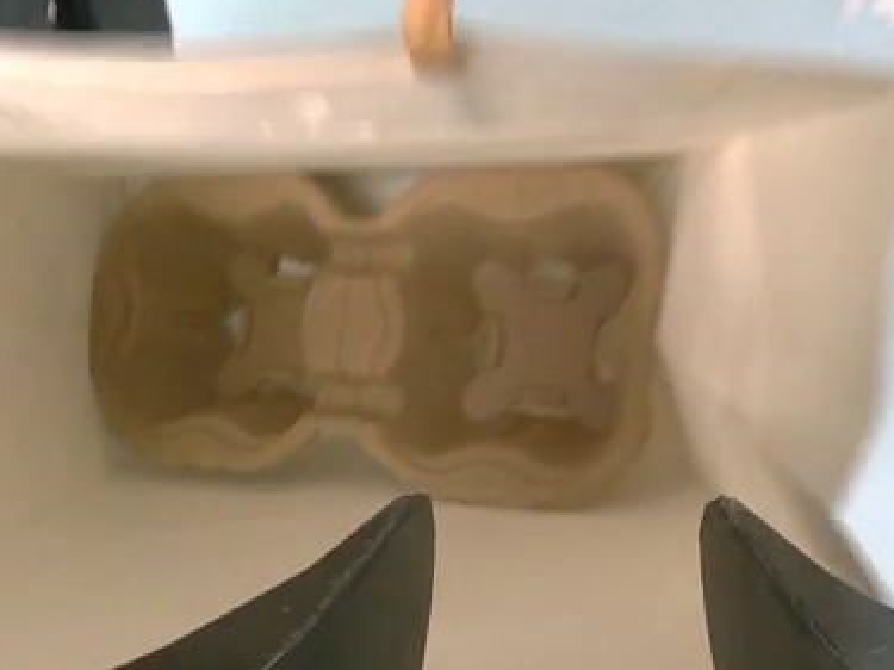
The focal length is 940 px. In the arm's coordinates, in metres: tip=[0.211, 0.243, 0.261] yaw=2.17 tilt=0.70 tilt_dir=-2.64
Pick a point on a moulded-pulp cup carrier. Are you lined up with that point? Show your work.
Moulded-pulp cup carrier: at (375, 361)
Going straight down, the gripper lands at: (528, 357)
Gap right in the picture ≈ -0.054 m
Gap up in the picture ≈ 0.001 m
Picture right, in the arm's axes = (cos(yaw), sin(yaw)) = (cos(2.17), sin(2.17)) = (-0.564, 0.826)
Picture up, in the arm's axes = (-sin(yaw), cos(yaw)) = (-0.826, -0.564)
Move = gap right * picture right + gap up * picture up = -0.054 * (-0.564, 0.826) + 0.001 * (-0.826, -0.564) = (0.030, -0.045) m
Goal = tip + move = (0.211, 0.243) + (0.030, -0.045) = (0.241, 0.198) m
Length of the move = sqrt(0.030^2 + (-0.045)^2) = 0.054 m
Lined up (within 0.02 m)? 0.054 >= 0.02, so no
